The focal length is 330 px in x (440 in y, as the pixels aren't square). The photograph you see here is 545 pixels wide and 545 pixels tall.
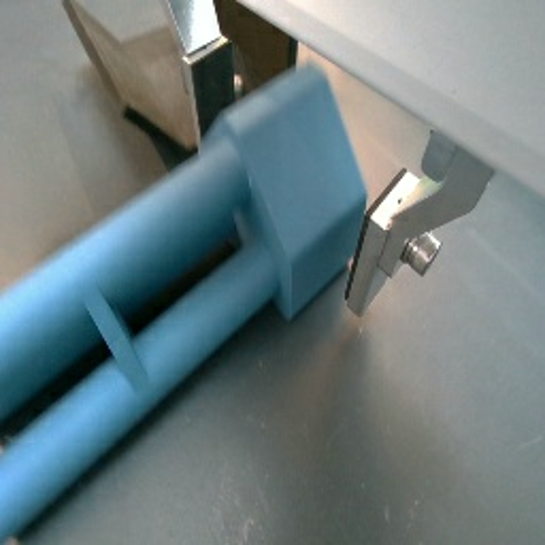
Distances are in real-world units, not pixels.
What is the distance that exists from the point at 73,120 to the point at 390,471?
23.3cm

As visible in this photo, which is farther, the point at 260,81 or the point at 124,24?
the point at 124,24

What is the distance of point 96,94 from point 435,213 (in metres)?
0.227

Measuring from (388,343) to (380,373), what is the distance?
12mm

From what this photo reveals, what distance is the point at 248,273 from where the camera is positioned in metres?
0.127

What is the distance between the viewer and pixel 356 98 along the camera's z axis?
0.730 ft

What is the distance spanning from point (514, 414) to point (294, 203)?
0.332 ft

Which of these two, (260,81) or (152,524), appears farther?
(260,81)

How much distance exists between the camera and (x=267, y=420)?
4.84 inches

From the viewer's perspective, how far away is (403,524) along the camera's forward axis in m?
0.107

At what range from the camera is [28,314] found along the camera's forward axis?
0.299 ft

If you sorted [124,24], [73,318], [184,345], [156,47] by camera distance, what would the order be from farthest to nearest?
[124,24] → [156,47] → [184,345] → [73,318]

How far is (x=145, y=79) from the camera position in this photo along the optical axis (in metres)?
0.220

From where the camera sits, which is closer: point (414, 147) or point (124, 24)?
point (414, 147)

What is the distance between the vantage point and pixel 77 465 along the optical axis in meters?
0.105

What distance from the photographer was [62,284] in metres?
0.094

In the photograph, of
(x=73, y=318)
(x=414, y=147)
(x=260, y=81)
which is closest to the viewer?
(x=73, y=318)

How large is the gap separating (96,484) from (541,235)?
21.4 centimetres

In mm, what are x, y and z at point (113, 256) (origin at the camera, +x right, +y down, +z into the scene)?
(-45, -4, 99)

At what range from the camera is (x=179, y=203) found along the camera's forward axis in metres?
0.106

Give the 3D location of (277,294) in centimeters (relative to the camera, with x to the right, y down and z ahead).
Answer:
(0.5, 0.7, 13.8)

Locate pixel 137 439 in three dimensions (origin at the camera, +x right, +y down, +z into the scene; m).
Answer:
(-0.047, 0.046, 0.120)

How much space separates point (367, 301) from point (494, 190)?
0.351 feet
